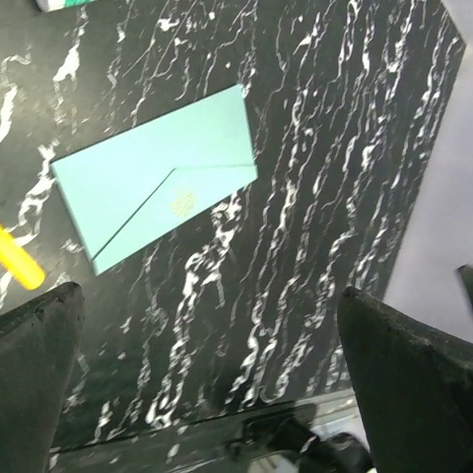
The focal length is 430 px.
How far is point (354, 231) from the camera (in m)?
0.701
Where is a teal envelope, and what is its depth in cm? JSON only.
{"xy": [141, 181], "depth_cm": 39.6}
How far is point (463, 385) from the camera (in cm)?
7.4
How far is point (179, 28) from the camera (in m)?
0.385
